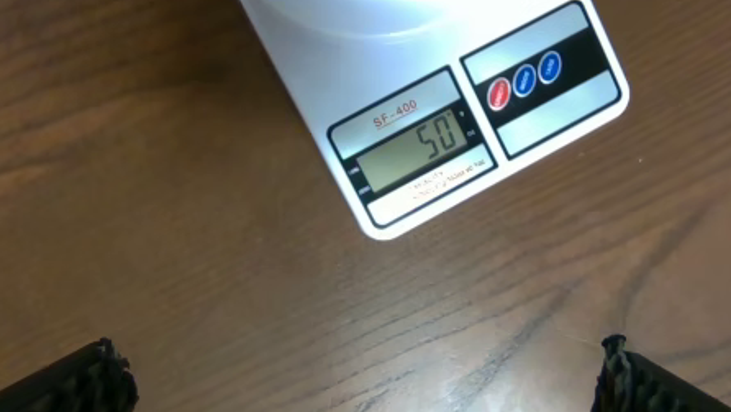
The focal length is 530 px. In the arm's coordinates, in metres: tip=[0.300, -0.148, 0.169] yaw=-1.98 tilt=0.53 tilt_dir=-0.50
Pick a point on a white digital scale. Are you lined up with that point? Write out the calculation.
White digital scale: pixel (441, 53)
Going straight down, the gripper lands at: (347, 283)
Offset right in the image ≈ 0.043 m
Offset up in the image ≈ 0.111 m
Image right, in the arm's axes = (cos(yaw), sin(yaw)) = (cos(-1.98), sin(-1.98)) = (-0.398, -0.917)
Image up, in the arm's axes = (-sin(yaw), cos(yaw)) = (0.917, -0.398)
Move = offset right * image right + offset up * image up = 0.043 * (-0.398, -0.917) + 0.111 * (0.917, -0.398) = (0.085, -0.084) m
Goal = tip + move = (0.300, -0.148) + (0.085, -0.084) = (0.385, -0.232) m
Distance to move = sqrt(0.085^2 + (-0.084)^2) = 0.120 m
Lined up (within 0.02 m)? 0.120 >= 0.02, so no
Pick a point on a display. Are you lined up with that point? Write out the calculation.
Display: pixel (435, 137)
Going straight down, the gripper lands at: (347, 283)
Offset right in the image ≈ 0.042 m
Offset up in the image ≈ 0.072 m
Image right, in the arm's axes = (cos(yaw), sin(yaw)) = (cos(-1.98), sin(-1.98)) = (-0.398, -0.917)
Image up, in the arm's axes = (-sin(yaw), cos(yaw)) = (0.917, -0.398)
Move = offset right * image right + offset up * image up = 0.042 * (-0.398, -0.917) + 0.072 * (0.917, -0.398) = (0.049, -0.067) m
Goal = tip + move = (0.300, -0.148) + (0.049, -0.067) = (0.349, -0.215) m
Distance to move = sqrt(0.049^2 + (-0.067)^2) = 0.083 m
Lined up (within 0.02 m)? 0.083 >= 0.02, so no
